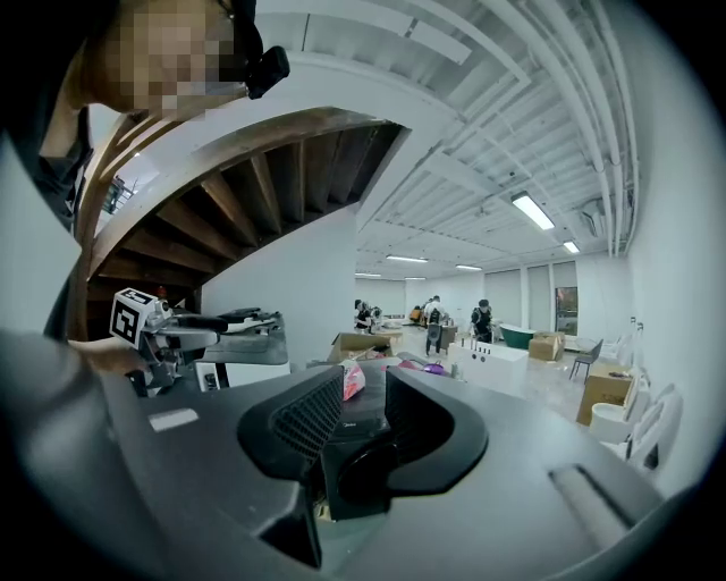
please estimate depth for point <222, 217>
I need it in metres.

Point <222, 217> lies at roughly 0.947 m from the camera.

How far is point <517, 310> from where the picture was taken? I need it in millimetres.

Looking through the camera, point <517, 310> is about 3693 mm away.

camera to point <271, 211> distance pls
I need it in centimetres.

The distance from the camera to point <271, 211> is 122.8 cm.

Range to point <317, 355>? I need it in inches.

The depth of point <317, 355> is 73.3 in.

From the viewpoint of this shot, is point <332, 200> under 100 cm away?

no

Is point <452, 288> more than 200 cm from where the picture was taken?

yes

